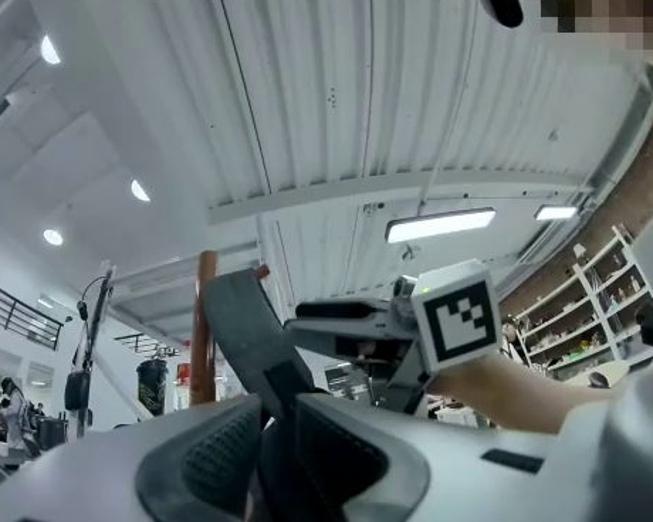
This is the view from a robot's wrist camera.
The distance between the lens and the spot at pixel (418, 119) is 4.7 ft.
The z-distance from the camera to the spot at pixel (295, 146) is 4.5 ft.
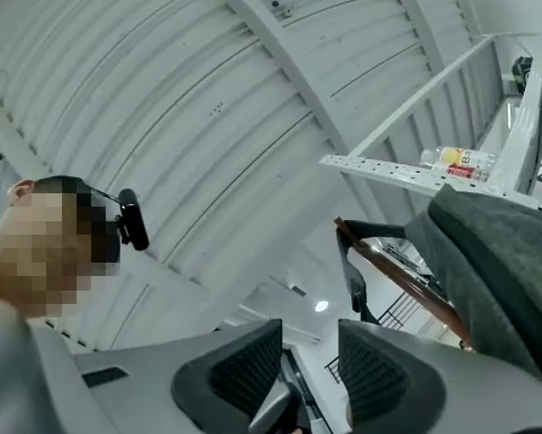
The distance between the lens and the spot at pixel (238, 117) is 4.4 ft.
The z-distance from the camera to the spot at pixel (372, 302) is 15.1 ft.
